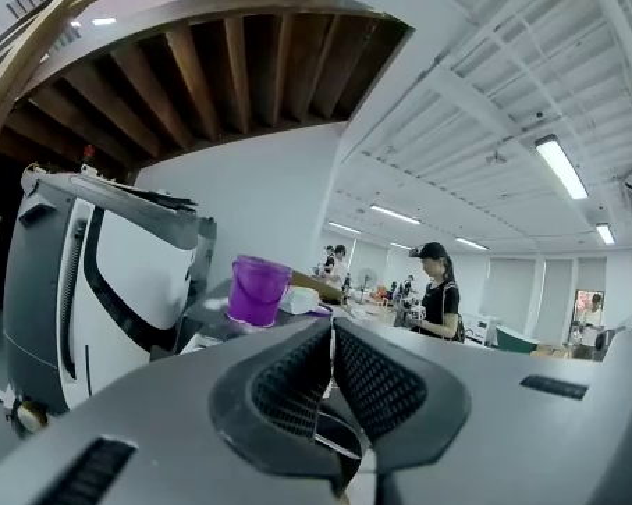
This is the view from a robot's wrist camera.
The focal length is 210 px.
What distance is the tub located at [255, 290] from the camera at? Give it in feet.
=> 1.8 ft.
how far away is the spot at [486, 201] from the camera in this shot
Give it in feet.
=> 9.2 ft.
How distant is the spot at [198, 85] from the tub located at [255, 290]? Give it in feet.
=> 4.4 ft.
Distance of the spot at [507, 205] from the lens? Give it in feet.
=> 8.7 ft.
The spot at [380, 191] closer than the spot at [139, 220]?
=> No.
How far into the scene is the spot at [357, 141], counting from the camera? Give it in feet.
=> 6.9 ft.
